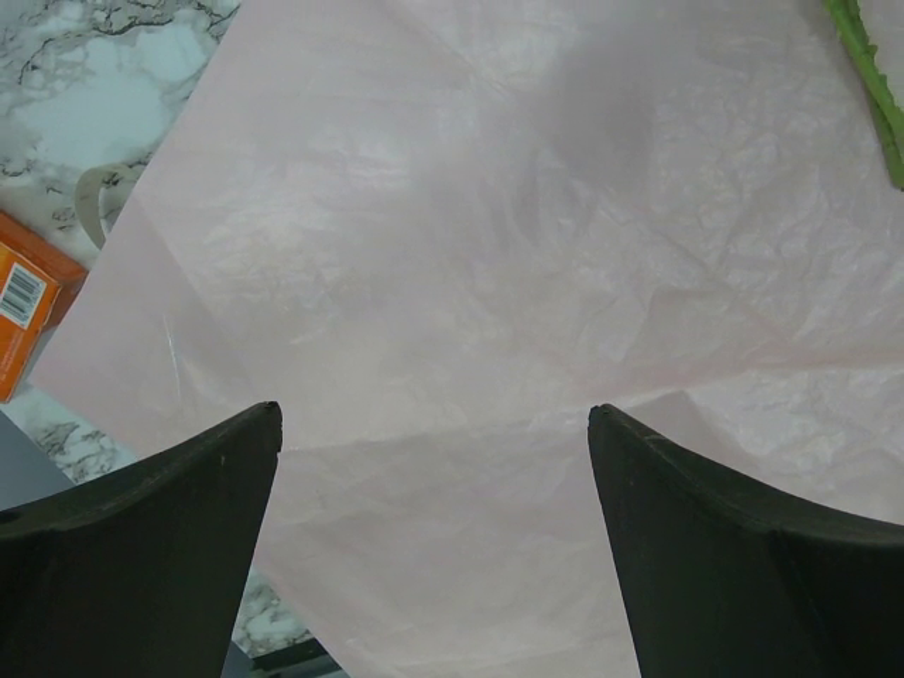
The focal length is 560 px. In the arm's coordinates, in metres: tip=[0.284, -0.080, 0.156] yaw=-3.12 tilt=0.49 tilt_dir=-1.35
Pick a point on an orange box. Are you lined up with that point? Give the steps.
Orange box: at (43, 281)
Spot straight below the gripper: (474, 275)
Offset right in the picture ~ -0.222 m
Offset up in the picture ~ -0.001 m
Picture right, in the arm's axes = (cos(yaw), sin(yaw)) = (cos(-3.12), sin(-3.12)) = (-1.000, -0.022)
Picture up, in the arm's axes = (-sin(yaw), cos(yaw)) = (0.022, -1.000)
Move = offset right * picture right + offset up * picture up = -0.222 * (-1.000, -0.022) + (-0.001) * (0.022, -1.000) = (0.222, 0.006) m
New position = tip + move = (0.284, -0.080) + (0.222, 0.006) = (0.506, -0.074) m
Length of the move = sqrt(0.222**2 + 0.006**2) = 0.222 m
Lined up (within 0.02 m)? 0.222 >= 0.02, so no
